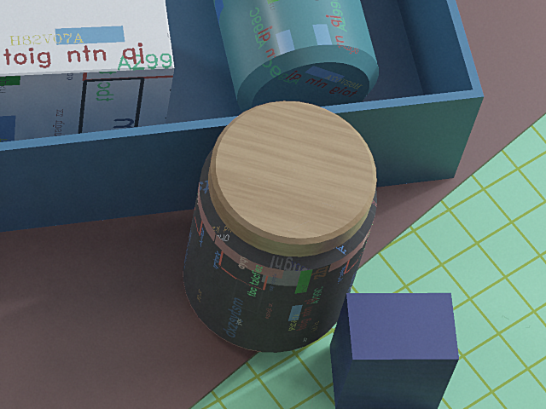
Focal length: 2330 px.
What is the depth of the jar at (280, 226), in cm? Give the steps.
Real size: about 7.8 cm
Edge pixels: (194, 209), (365, 244)
Apparent size = sqrt((365 - 194)^2 + (244 - 209)^2) = 175 px
Depth = focal length * real size / apparent size = 2330 * 7.8 / 175 = 103.9 cm
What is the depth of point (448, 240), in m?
1.15
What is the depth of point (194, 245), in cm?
106.7
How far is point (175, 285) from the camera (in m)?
1.11
